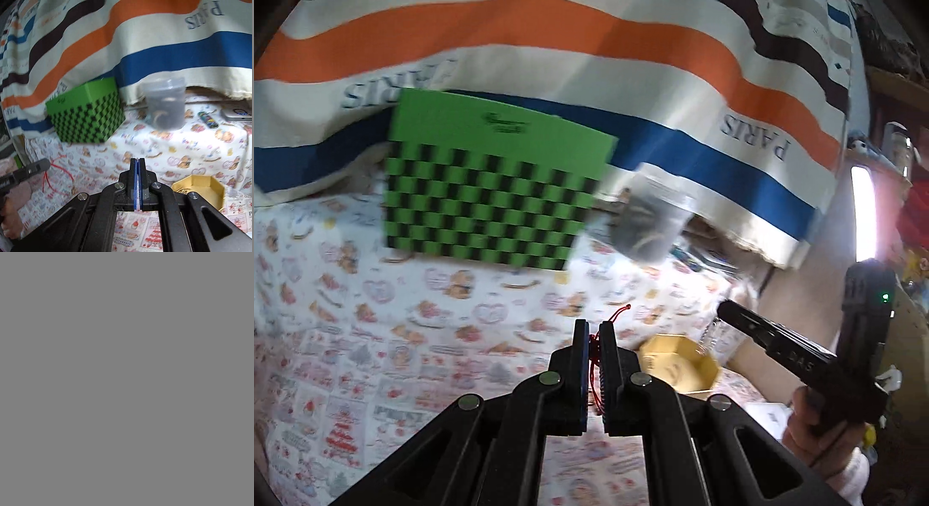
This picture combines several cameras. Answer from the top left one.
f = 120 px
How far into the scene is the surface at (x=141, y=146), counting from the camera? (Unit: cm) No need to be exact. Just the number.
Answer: 25
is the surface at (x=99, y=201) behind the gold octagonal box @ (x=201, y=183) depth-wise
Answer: no
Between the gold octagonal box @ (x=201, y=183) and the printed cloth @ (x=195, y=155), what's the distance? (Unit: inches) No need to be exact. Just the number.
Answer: 3
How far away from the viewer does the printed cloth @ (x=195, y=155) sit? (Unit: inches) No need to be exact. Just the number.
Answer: 8
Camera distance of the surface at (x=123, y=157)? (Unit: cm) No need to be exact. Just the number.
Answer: 28
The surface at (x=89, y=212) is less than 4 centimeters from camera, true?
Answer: no
